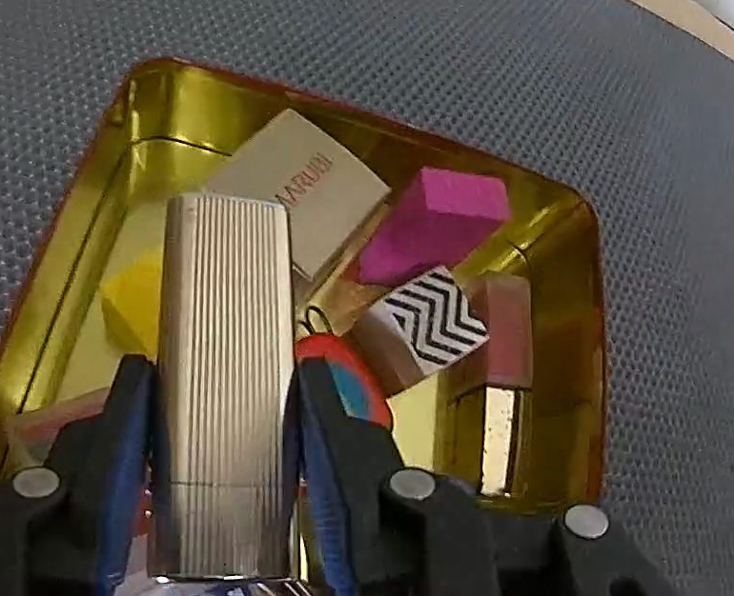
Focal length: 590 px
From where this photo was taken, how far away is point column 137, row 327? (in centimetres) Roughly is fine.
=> Roughly 16 cm from the viewpoint.
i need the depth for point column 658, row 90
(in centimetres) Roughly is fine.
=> Looks like 36 cm.
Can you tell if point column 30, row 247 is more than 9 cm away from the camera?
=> Yes.
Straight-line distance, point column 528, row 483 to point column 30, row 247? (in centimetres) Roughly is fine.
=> Just about 21 cm.
